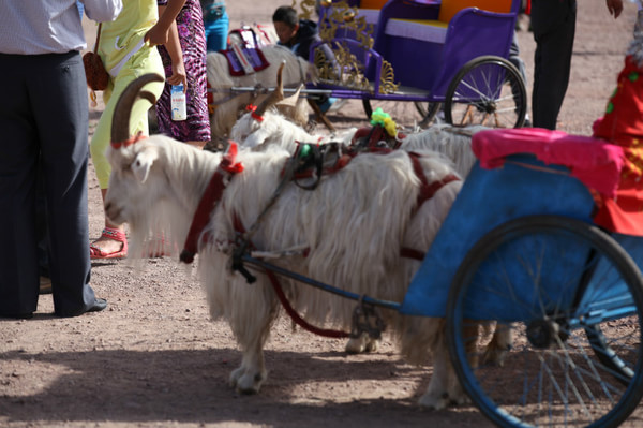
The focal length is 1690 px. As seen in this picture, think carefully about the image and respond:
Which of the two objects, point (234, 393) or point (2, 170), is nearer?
point (234, 393)

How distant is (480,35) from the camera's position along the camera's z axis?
16.5m

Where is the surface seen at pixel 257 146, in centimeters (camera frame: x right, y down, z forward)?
(-38, -41, 1021)

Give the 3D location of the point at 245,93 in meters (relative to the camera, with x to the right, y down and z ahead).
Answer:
(-0.75, -1.19, 16.80)

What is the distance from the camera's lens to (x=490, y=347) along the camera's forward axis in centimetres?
814

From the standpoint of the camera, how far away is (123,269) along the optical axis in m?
11.3

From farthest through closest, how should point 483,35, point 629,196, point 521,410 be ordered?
point 483,35
point 521,410
point 629,196

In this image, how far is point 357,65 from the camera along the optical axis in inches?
669

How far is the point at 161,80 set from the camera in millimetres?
7344

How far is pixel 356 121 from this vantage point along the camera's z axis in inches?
881

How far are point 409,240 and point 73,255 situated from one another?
2.93m

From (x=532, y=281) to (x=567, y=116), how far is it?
17.3 meters

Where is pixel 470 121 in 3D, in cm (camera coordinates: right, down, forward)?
(162, -100, 1830)

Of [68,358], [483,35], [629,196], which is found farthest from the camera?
[483,35]

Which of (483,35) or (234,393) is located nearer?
(234,393)

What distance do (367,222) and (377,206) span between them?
80mm

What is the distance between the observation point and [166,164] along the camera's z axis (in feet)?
24.2

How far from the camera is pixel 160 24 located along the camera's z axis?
1001cm

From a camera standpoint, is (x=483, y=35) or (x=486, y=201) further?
(x=483, y=35)

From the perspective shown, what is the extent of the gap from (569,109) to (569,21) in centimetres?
1191

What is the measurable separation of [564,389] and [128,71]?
13.6 ft

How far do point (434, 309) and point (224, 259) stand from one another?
1149 millimetres

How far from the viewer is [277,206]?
724 centimetres
